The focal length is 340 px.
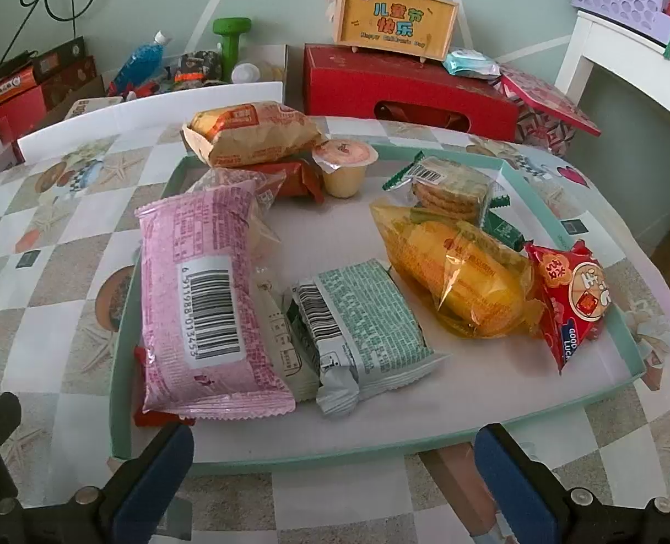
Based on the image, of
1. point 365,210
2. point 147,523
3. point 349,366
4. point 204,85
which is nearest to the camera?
point 147,523

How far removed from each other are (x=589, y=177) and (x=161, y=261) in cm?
116.5

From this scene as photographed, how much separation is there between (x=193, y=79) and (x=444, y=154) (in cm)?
46.4

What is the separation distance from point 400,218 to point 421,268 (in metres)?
0.028

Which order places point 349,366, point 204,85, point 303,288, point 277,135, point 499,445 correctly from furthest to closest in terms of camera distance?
point 204,85 > point 277,135 > point 303,288 > point 349,366 > point 499,445

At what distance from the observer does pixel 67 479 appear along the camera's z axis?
0.105 meters

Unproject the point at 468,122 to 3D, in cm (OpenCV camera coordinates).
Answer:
(20.2, -23.7, 45.9)

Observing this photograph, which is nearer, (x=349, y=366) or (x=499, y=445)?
(x=499, y=445)

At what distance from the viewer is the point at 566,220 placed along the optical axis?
269 millimetres

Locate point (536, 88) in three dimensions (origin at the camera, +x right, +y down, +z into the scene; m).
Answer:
(0.368, -0.359, 0.482)

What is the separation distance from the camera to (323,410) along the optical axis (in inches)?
5.24

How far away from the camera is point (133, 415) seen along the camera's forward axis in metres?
0.126

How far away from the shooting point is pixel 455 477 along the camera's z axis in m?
0.130

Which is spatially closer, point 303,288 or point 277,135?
point 303,288

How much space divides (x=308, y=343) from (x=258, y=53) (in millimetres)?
639

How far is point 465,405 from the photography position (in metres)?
0.151

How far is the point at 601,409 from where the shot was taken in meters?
0.148

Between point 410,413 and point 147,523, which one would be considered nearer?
point 147,523

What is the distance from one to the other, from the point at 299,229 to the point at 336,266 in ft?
0.135

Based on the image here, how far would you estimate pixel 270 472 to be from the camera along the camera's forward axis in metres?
0.126

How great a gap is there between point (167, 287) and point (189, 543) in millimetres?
109

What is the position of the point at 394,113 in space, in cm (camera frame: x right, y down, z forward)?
(8.3, -22.8, 44.2)

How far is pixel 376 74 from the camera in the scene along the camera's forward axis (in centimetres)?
41.2
